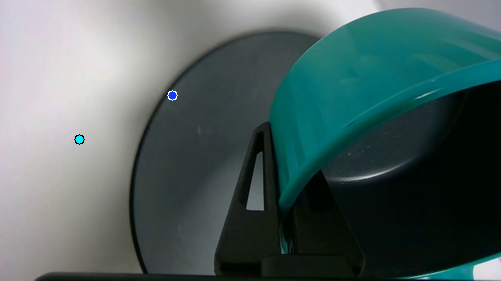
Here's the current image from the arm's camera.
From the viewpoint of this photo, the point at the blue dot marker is 166 millimeters away.
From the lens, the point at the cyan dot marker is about 145 millimeters away.
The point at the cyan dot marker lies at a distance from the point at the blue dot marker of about 59 millimeters.
